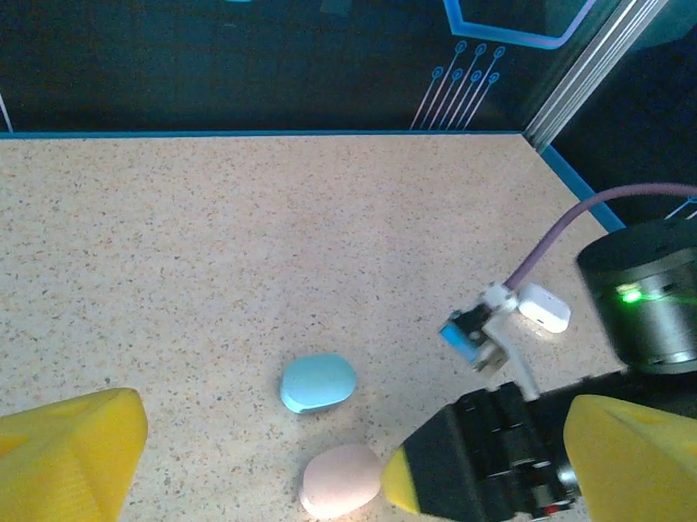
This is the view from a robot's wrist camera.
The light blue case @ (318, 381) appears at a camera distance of 33cm.
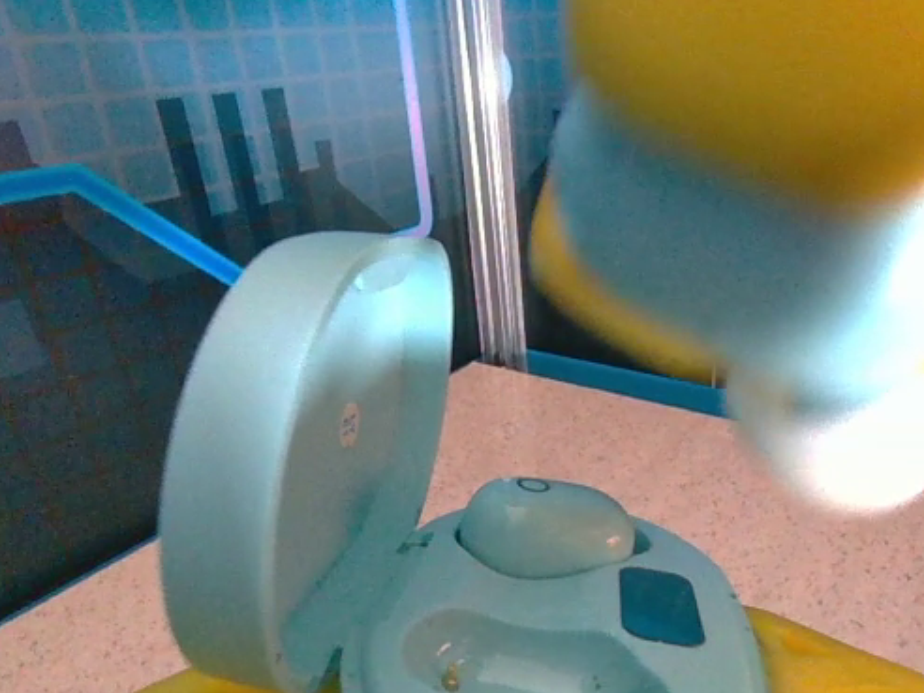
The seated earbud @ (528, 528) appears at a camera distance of 8cm.
